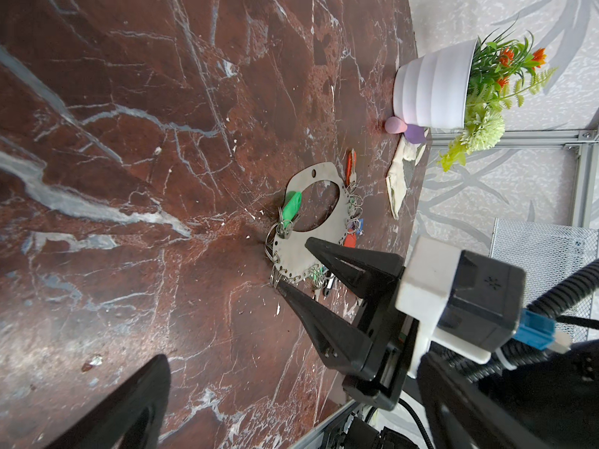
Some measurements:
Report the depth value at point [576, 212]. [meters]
0.64 m
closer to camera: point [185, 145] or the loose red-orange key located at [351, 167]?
point [185, 145]
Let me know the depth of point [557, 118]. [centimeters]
66 cm
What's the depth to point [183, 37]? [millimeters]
153 mm
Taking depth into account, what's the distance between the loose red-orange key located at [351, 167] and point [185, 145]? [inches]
10 in
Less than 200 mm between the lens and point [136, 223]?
yes
